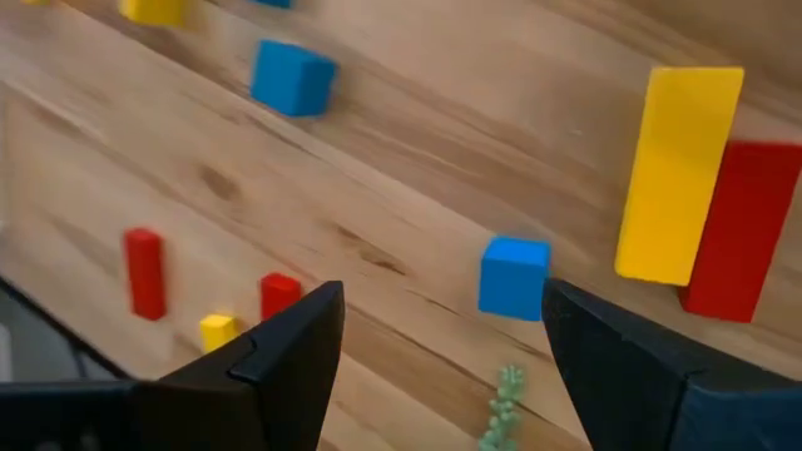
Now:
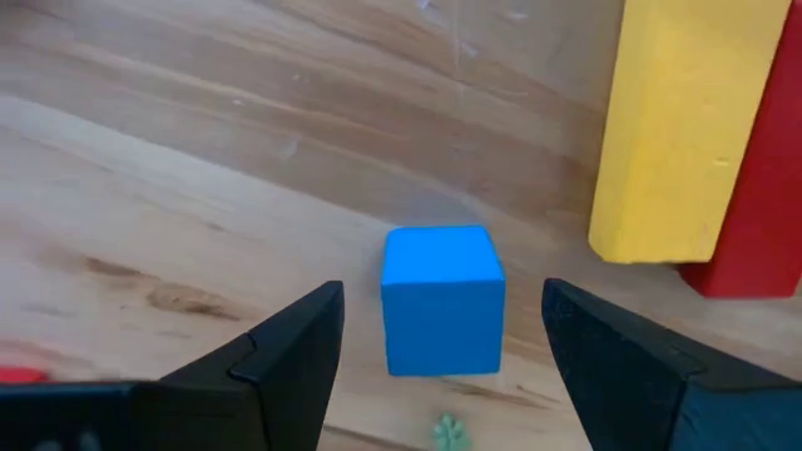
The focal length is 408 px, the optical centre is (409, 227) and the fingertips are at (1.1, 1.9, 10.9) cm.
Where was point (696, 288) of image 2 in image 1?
[682, 304]
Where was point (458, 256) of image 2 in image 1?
[526, 253]
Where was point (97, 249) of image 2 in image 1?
[344, 222]
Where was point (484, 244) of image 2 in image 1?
[544, 251]
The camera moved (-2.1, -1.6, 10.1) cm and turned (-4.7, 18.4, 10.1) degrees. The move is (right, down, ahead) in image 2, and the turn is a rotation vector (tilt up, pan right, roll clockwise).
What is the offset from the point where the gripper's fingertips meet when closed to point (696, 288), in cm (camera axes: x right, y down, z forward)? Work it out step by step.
Match in image 1: (682, 304)
Lens distortion: small
Without the rotation = (682, 304) rotated by (4.7, -18.4, -10.1) degrees = (525, 230)
Parallax in x = 525 − 696 = -171 px
Pixels from centre = 525 − 409 = 116 px
Depth = (focal length × move right − pixels from centre × move ahead) / parallax = (408 × (-2.1) − 116 × 10.1) / (-171) = (-856.8 − 1171.6) / (-171) = -2028.4 / (-171) = 11.9 cm
Right of the camera = (x − centre x) × depth / focal length = (696 − 409) × 11.9 / 408 = 8.4 cm
Down from the camera = (y − centre y) × depth / focal length = (288 − 227) × 11.9 / 408 = 1.8 cm
From the fingertips = (right, down, depth) − fingertips = (8.4, 1.8, 11.9) − (1.1, 1.9, 10.9) = (7.3, -0.1, 1.0) cm
Would the fingertips close on that exact spot? no
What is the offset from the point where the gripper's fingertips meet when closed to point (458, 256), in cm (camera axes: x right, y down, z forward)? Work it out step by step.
Match in image 1: (526, 253)
Lens distortion: small
Without the rotation = (526, 253) rotated by (4.7, -18.4, -10.1) degrees = (392, 210)
Parallax in x = 392 − 458 = -66 px
Pixels from centre = 392 − 409 = -17 px
Depth = (focal length × move right − pixels from centre × move ahead) / parallax = (408 × (-2.1) − (-17) × 10.1) / (-66) = (-856.8 − (-171.7)) / (-66) = -685.1 / (-66) = 10.4 cm
Right of the camera = (x − centre x) × depth / focal length = (458 − 409) × 10.4 / 408 = 1.2 cm
Down from the camera = (y − centre y) × depth / focal length = (256 − 227) × 10.4 / 408 = 0.7 cm
From the fingertips = (right, down, depth) − fingertips = (1.2, 0.7, 10.4) − (1.1, 1.9, 10.9) = (0.1, -1.2, -0.5) cm
Would the fingertips close on that exact spot? maybe
